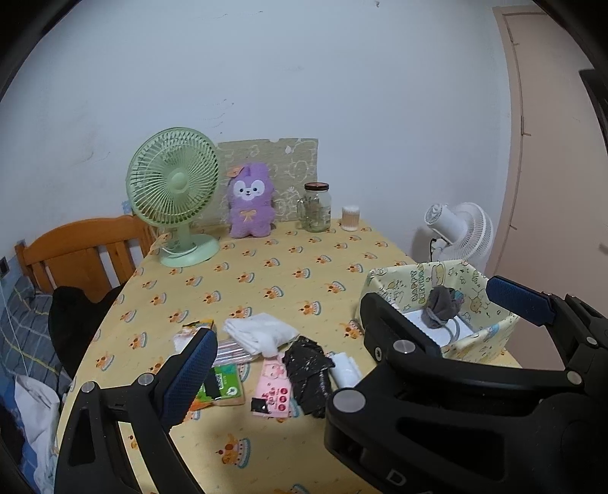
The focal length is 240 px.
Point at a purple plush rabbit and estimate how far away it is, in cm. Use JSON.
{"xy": [250, 189], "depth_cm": 62.6}
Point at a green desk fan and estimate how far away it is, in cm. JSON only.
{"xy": [171, 175], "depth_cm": 38.3}
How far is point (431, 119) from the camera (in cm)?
69.0
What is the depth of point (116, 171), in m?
0.540
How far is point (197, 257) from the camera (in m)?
0.537
